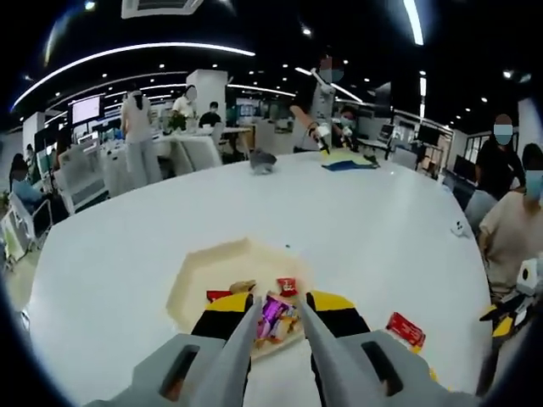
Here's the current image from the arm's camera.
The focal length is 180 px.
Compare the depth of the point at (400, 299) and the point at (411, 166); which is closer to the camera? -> the point at (400, 299)
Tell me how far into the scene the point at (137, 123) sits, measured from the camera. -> approx. 132.2 cm
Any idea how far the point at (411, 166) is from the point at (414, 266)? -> approx. 434.7 cm
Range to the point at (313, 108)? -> approx. 110.9 cm
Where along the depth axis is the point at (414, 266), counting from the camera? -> approx. 30.7 cm
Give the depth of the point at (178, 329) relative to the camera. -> approx. 18.4 cm
